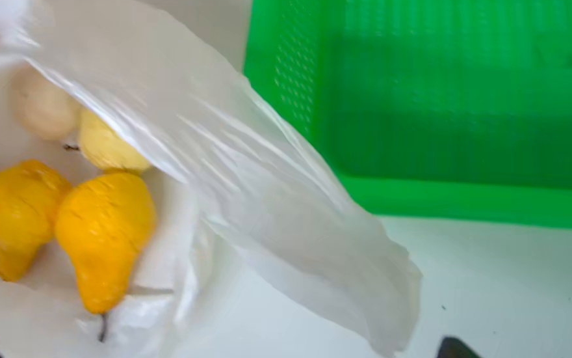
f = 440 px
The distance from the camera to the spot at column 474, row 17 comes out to 0.346 m.
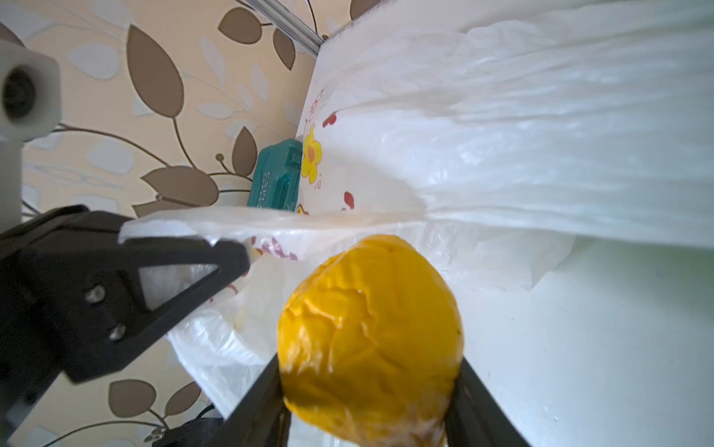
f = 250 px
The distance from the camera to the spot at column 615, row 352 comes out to 0.160 m.
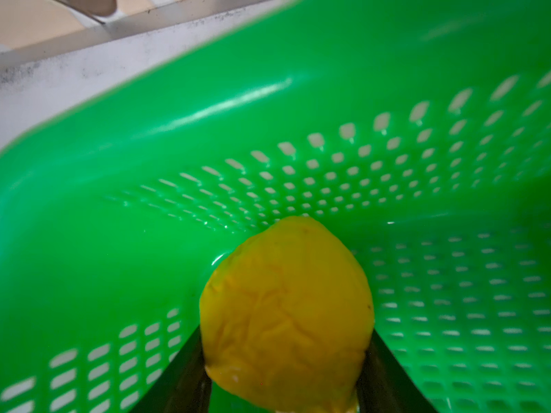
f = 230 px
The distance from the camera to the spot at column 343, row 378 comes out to 0.068 m.
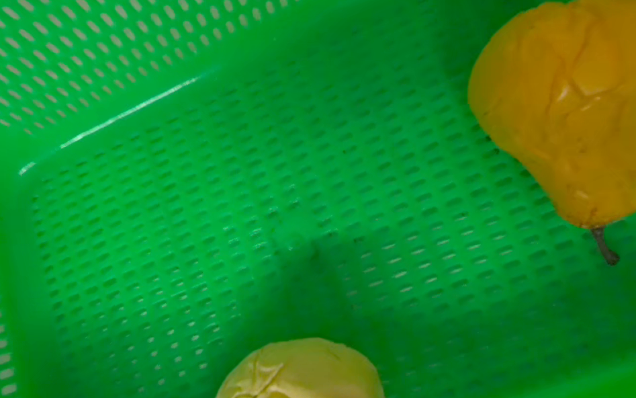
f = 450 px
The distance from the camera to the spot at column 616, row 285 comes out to 0.214 m.
